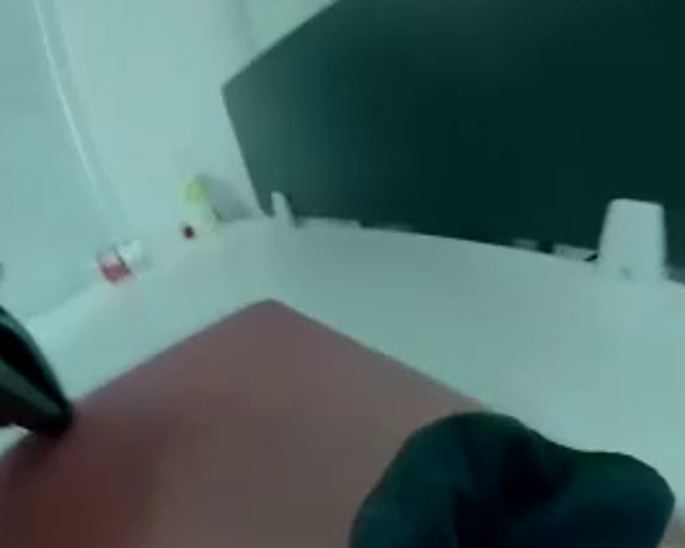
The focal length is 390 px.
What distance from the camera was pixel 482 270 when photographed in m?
0.327

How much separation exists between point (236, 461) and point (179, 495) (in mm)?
33

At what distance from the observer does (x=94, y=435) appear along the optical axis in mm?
242

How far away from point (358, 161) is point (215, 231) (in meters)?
0.475

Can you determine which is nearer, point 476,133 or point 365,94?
point 476,133

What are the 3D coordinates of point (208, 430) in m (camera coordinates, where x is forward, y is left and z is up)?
(0.209, 0.079, -0.084)

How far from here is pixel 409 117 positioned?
0.377 m

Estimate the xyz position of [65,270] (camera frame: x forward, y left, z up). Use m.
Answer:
(0.777, 0.572, 0.040)

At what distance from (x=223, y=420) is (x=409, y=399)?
0.357 feet

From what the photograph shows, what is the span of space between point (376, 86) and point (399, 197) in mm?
115

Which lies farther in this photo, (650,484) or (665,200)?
(665,200)

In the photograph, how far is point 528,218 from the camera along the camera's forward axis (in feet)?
1.011

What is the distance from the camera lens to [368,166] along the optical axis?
1.508ft

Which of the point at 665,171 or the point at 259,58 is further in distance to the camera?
the point at 259,58

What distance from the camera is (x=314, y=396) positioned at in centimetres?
21.1

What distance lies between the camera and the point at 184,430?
0.215m

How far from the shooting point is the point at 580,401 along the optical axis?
0.513 ft
